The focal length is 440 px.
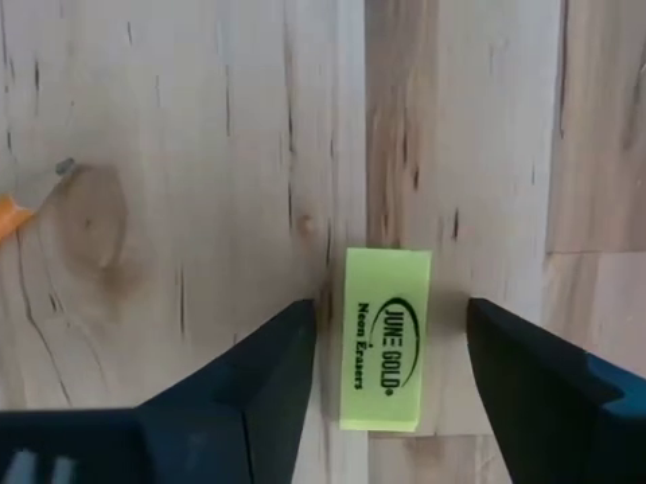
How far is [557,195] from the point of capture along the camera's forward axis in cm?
9.6

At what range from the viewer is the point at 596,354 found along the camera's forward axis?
0.337 feet

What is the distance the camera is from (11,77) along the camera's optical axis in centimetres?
9.3

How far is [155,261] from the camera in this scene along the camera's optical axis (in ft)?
0.329

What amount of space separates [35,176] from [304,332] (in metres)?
0.066

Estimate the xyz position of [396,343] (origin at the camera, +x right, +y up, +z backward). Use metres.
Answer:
(0.017, -0.023, -0.097)

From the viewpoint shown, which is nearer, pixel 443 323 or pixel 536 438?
pixel 536 438

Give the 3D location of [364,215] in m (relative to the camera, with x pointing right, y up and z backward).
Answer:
(0.009, 0.006, -0.097)

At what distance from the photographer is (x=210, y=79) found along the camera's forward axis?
0.092 metres

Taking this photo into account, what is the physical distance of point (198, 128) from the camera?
9.4 cm

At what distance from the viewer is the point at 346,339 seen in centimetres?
9.6

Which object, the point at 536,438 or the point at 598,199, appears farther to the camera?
the point at 598,199

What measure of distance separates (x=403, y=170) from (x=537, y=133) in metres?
0.031

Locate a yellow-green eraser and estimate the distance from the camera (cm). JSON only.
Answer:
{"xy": [385, 340], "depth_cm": 9.7}

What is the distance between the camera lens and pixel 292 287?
0.331ft

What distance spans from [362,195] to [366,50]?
0.030 m

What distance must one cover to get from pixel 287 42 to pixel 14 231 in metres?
0.072

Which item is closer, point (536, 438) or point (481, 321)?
point (536, 438)
